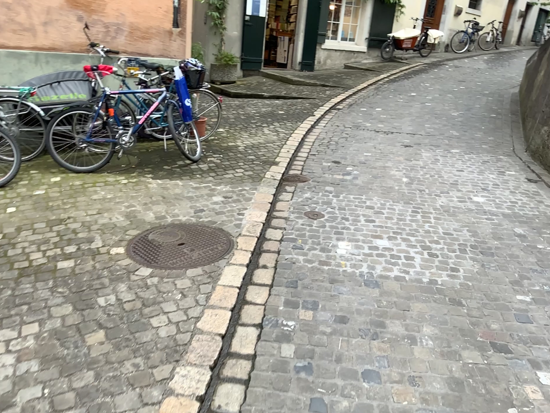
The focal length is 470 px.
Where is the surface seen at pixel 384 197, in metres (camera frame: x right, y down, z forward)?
(1.04, -0.08, 4.46)

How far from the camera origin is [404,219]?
13.1ft

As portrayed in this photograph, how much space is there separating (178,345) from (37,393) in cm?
62

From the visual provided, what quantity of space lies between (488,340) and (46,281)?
8.25 ft

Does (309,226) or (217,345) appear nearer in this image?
(217,345)

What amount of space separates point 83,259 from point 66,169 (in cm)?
201

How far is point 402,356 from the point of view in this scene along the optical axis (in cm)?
233

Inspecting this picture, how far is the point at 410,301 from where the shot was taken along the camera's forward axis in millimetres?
2809

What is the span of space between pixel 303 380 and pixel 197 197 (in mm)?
2314

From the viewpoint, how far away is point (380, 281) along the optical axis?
301cm

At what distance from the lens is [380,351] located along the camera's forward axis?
236 centimetres

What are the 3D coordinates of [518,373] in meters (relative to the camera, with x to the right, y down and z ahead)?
(1.17, 0.80, 2.26)

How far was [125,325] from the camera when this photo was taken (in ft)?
7.85

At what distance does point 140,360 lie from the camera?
2141mm

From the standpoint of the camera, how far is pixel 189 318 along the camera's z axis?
246 cm

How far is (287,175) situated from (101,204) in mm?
1886

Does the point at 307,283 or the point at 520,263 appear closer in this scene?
the point at 307,283

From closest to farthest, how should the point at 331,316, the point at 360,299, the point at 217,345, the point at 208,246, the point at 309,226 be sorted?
the point at 217,345, the point at 331,316, the point at 360,299, the point at 208,246, the point at 309,226

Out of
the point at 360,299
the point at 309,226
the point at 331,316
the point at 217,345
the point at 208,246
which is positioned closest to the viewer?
the point at 217,345

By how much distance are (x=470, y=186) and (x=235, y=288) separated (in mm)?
3179

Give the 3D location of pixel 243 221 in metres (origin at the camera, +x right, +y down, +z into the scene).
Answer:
(-0.24, 0.12, 3.67)

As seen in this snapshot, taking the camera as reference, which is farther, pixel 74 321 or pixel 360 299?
pixel 360 299

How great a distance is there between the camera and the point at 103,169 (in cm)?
476
